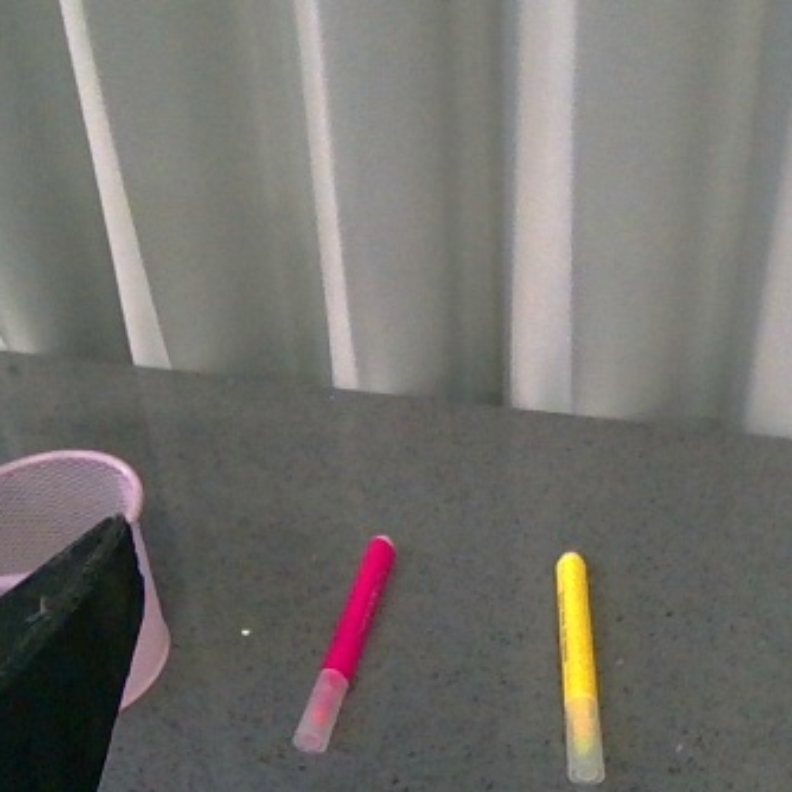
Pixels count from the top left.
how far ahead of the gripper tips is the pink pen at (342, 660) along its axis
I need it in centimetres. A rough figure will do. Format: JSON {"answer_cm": 24}
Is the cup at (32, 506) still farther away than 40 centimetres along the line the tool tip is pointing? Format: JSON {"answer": false}
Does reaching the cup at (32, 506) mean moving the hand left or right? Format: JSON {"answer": "left"}
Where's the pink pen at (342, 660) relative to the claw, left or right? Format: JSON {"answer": "left"}
